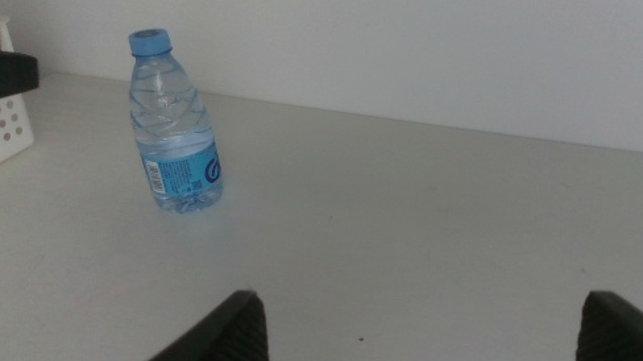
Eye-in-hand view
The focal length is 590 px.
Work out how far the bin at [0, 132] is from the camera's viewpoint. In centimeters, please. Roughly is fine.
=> The camera is 65 centimeters from the bin at [0, 132].
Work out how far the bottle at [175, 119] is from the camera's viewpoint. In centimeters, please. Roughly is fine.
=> The camera is 52 centimeters from the bottle at [175, 119].
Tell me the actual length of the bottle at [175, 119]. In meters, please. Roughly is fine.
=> Maybe 0.17 meters.
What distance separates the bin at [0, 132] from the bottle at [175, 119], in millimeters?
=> About 270 millimeters apart.
